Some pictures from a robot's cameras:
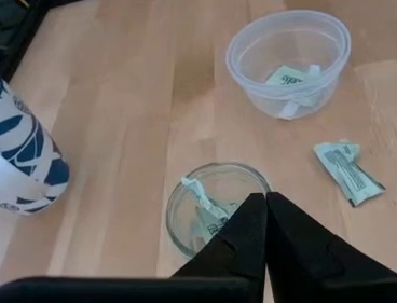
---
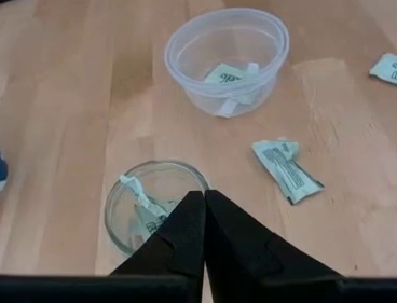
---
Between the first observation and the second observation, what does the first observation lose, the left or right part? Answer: right
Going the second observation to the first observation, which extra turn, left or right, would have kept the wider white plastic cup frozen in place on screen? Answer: right
